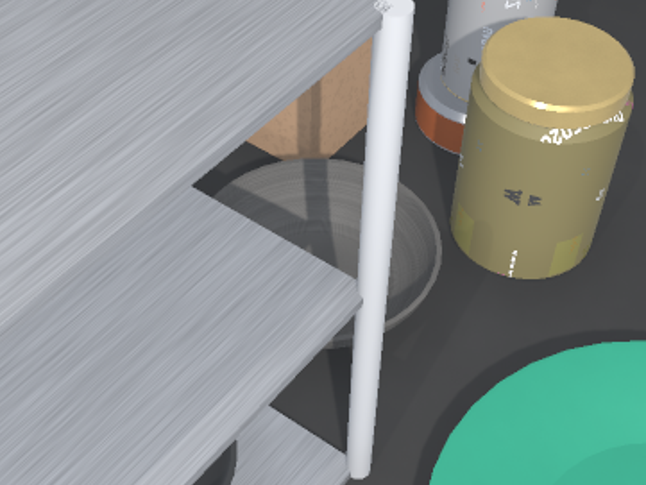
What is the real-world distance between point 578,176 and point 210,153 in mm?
327

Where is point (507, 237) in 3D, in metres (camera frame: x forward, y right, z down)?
(0.612, 0.106, -0.003)

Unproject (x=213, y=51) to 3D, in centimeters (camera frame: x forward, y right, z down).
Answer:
(32.6, -3.3, -5.8)

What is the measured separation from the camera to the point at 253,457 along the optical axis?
1.795 feet

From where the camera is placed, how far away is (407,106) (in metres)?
0.750

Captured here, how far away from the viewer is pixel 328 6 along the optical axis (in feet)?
1.125

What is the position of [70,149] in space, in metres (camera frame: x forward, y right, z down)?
(0.295, -0.069, -0.025)

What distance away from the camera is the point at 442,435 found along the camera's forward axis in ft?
1.850

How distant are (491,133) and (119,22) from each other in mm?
283

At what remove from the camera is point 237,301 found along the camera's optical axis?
0.439 m

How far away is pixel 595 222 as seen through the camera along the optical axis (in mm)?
625

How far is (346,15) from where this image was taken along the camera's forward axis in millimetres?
340

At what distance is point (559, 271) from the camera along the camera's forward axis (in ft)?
2.079

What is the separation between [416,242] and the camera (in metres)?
0.632
